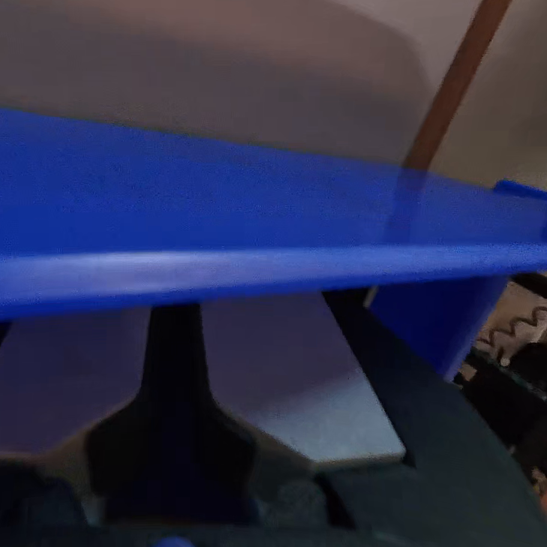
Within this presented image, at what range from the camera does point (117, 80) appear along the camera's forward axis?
12.3cm

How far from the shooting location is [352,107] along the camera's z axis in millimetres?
191

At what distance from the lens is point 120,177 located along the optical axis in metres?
0.069

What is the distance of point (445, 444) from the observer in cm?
7.4

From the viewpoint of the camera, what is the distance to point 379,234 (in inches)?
2.87

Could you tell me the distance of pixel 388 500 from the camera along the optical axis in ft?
0.218

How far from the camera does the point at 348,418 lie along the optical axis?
75 mm

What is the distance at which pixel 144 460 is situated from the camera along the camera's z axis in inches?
3.04
